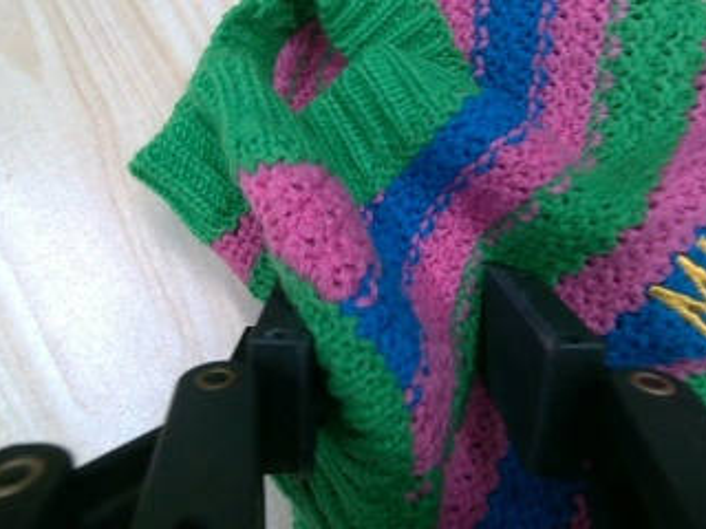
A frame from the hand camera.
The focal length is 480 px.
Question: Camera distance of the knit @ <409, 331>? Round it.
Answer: It's 7 cm away.

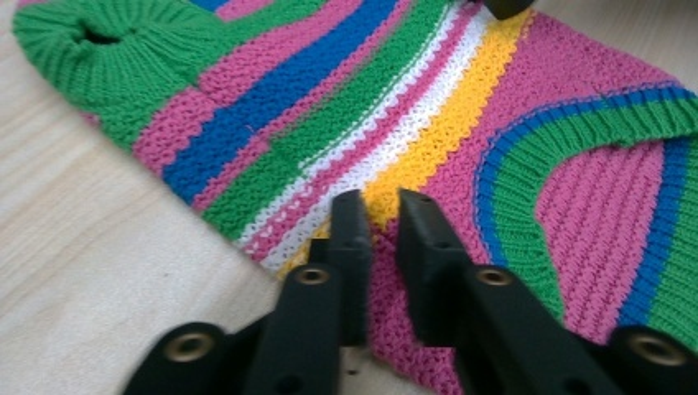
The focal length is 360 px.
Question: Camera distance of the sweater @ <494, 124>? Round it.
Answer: It's 14 cm away.

